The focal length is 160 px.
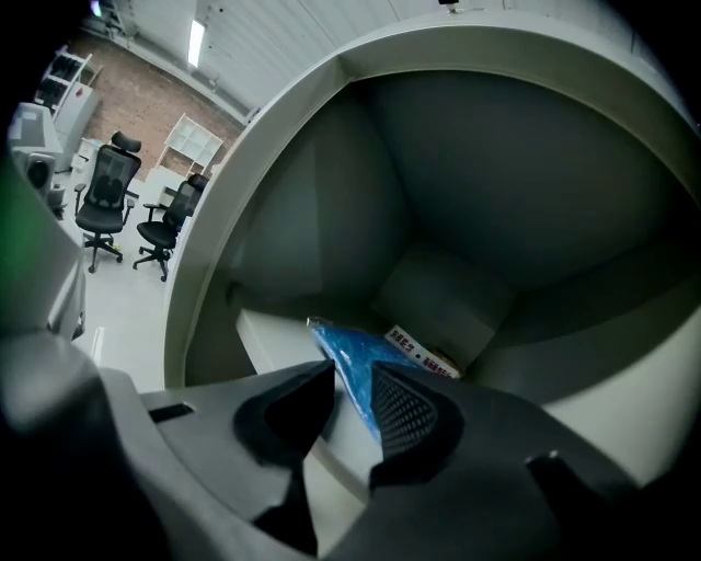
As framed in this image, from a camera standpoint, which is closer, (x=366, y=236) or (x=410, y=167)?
(x=410, y=167)

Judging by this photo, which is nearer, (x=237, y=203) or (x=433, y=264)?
(x=237, y=203)

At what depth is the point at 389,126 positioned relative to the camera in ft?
0.445

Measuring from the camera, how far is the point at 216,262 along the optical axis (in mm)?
98

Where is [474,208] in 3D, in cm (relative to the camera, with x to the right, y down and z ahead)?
(15.3, -9.1, 17.5)

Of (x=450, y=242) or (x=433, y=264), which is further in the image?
(x=433, y=264)

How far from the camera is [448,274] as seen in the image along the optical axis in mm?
366

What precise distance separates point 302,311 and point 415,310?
0.940 ft

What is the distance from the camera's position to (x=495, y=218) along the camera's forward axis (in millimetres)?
161

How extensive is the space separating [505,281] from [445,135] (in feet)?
1.088

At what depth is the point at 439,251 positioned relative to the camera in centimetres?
38.3

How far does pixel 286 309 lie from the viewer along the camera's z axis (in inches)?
6.94

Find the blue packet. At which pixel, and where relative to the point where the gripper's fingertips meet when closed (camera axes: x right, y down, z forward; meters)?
(356, 357), offset (0.009, 0.016, 0.033)

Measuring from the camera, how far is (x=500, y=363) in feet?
0.654

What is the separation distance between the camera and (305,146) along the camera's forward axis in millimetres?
122

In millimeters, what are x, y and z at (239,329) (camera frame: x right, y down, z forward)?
(-97, 42, 121)

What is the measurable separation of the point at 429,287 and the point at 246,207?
0.388 metres

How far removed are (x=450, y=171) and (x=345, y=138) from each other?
11.7 centimetres
